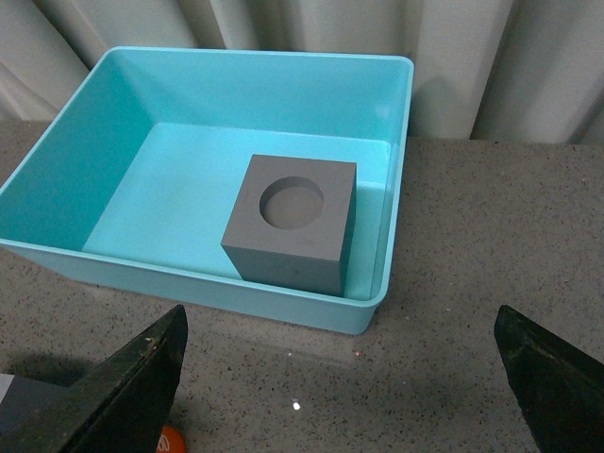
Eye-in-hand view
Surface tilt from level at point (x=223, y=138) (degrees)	0°
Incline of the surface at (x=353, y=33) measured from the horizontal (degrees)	90°
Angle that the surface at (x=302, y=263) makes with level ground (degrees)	88°
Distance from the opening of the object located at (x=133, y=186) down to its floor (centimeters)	10 centimetres
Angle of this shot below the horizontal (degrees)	57°
